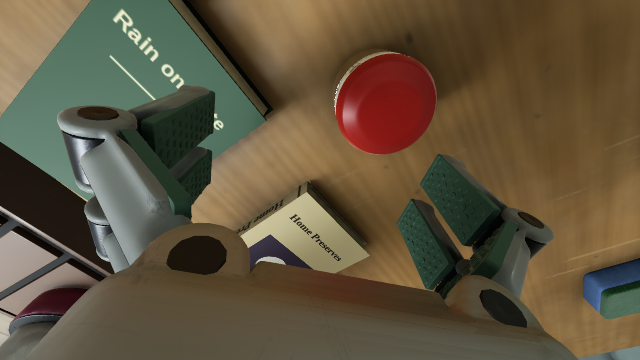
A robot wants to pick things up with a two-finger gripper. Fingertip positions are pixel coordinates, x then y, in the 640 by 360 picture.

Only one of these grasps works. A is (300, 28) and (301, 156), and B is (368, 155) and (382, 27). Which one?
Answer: B

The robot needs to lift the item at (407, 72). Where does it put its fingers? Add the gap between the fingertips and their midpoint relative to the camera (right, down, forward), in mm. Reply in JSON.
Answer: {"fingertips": [[333, 138], [430, 51]], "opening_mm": 83, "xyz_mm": [40, -56, 166]}

